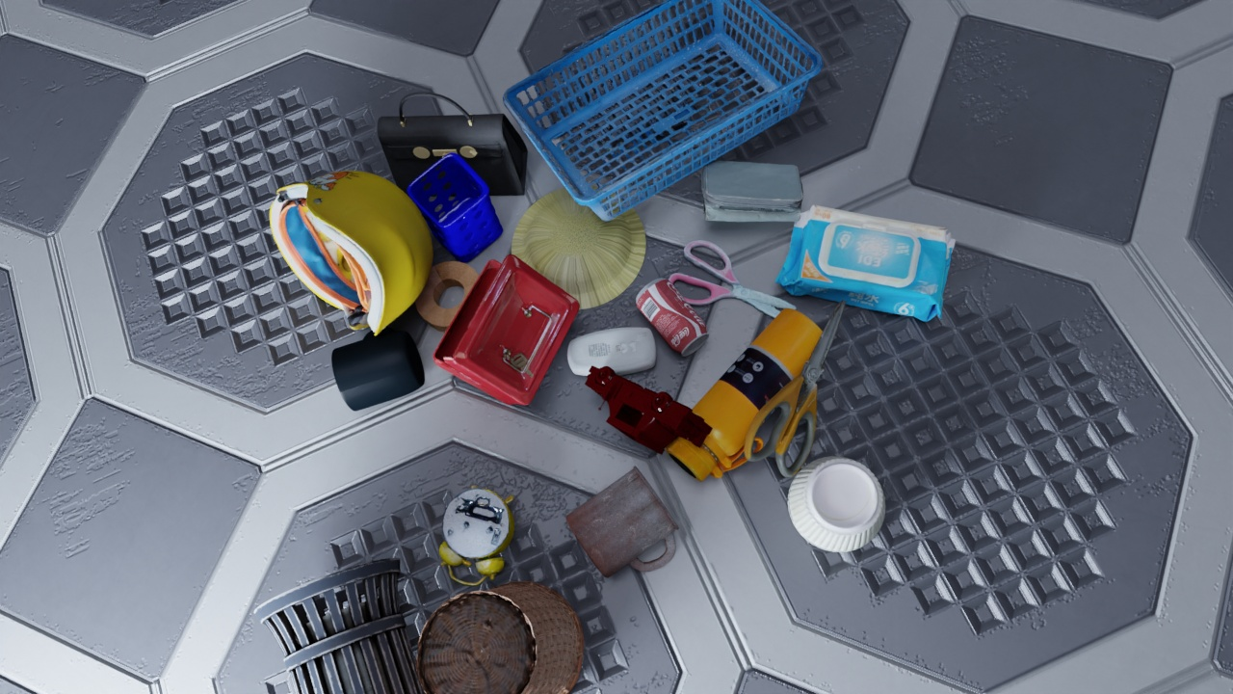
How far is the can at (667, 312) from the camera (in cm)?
113.3
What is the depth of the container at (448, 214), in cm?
117.5
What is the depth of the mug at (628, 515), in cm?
104.5
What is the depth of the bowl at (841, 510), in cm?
103.7
